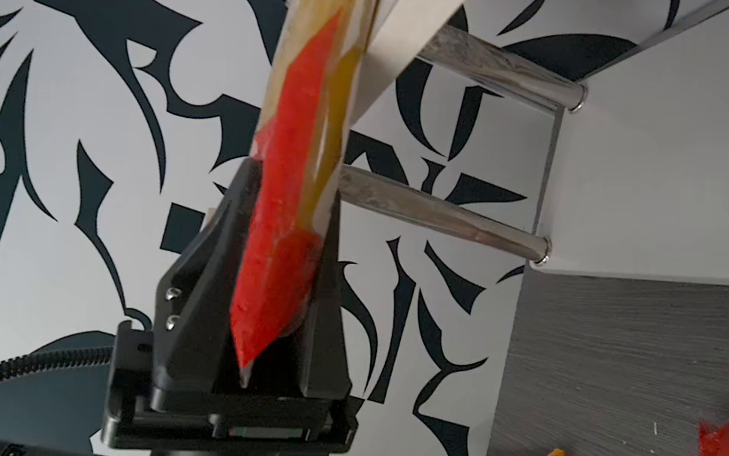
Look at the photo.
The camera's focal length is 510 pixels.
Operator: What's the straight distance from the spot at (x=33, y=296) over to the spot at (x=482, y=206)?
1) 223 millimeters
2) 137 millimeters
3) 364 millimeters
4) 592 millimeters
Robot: 4
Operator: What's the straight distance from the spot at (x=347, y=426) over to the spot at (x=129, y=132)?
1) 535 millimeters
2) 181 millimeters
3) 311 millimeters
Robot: 1
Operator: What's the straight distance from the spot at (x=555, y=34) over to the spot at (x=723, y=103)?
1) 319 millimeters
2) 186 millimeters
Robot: 1
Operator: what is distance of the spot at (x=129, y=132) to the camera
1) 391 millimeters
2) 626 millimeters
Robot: 2
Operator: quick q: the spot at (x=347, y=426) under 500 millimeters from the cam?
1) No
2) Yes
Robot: 2
